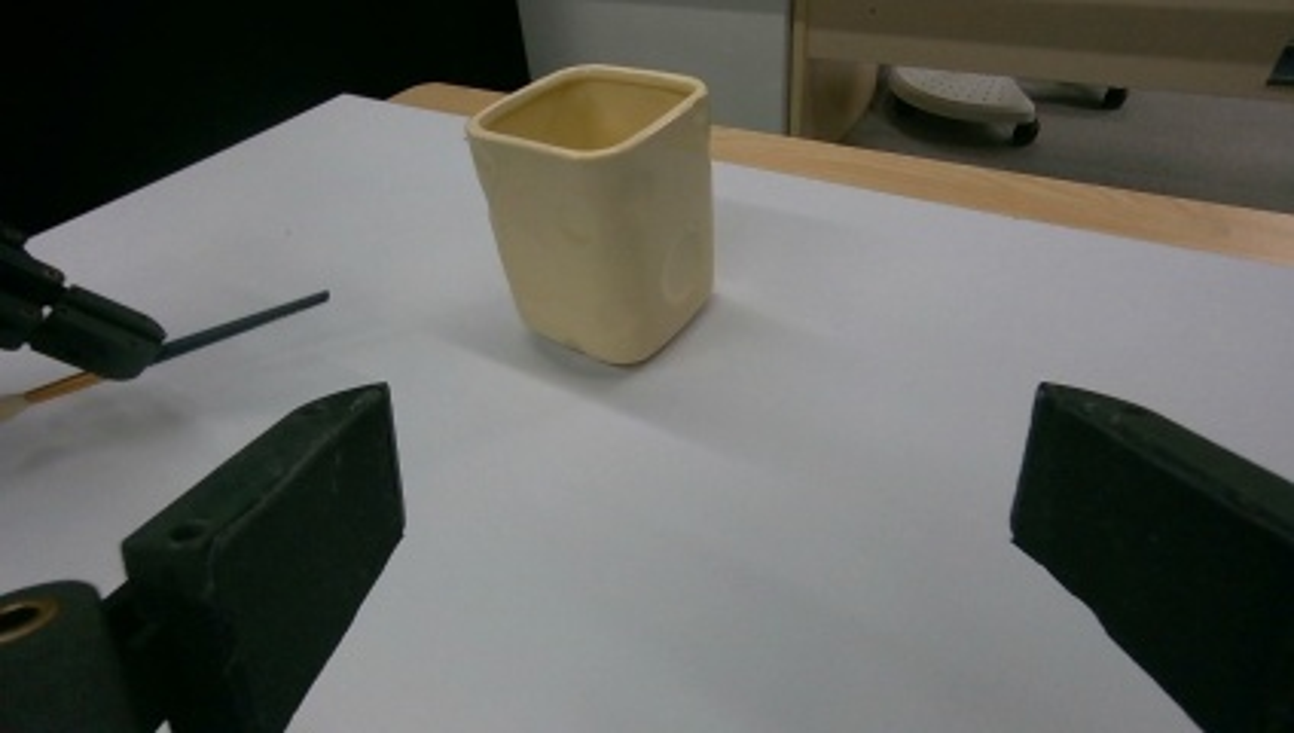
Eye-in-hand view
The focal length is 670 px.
The cup less wide than 2.3 inches? (yes/no)
No.
So how far away from us is the cup in this picture? A rough figure will do. Don't use digits.
Ten inches.
